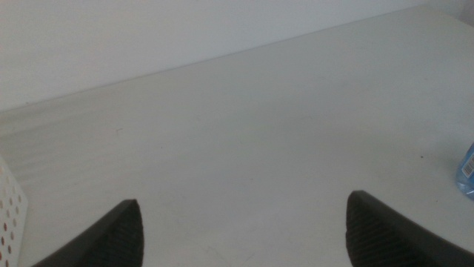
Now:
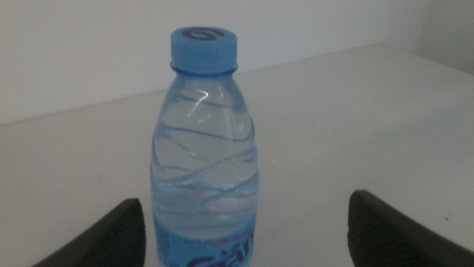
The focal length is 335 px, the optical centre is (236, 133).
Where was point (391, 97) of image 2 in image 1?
[421, 59]
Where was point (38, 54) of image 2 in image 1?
[150, 37]
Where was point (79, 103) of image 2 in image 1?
[176, 68]
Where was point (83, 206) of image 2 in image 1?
[191, 141]
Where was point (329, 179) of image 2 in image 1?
[350, 129]
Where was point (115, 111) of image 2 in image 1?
[200, 74]
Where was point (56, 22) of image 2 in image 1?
[162, 14]
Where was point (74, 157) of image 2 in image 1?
[179, 109]
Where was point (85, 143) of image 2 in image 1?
[184, 99]
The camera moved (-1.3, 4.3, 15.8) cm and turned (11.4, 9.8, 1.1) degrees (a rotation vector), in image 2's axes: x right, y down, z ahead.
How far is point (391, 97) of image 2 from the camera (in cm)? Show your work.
Same point in image 1: (421, 59)
Lens distortion: small
With the camera's turn undone = (421, 59) rotated by (-11.4, -9.8, -1.1) degrees = (348, 127)
Parallax in x = 348 - 391 = -43 px
Pixels from centre = 348 - 236 = 112 px
Depth = (focal length × move right - pixels from centre × move ahead) / parallax = (335 × (-1.3) - 112 × 15.8) / (-43) = (-435.5 - 1769.6) / (-43) = -2205.1 / (-43) = 51.3 cm
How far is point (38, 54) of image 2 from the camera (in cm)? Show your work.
Same point in image 1: (150, 37)
Lens distortion: small
With the camera's turn undone = (150, 37) rotated by (-11.4, -9.8, -1.1) degrees = (89, 105)
Parallax in x = 89 - 38 = 51 px
Pixels from centre = 89 - 236 = -147 px
Depth = (focal length × move right - pixels from centre × move ahead) / parallax = (335 × (-1.3) - (-147) × 15.8) / 51 = (-435.5 - (-2322.6)) / 51 = 1887.1 / 51 = 37.0 cm
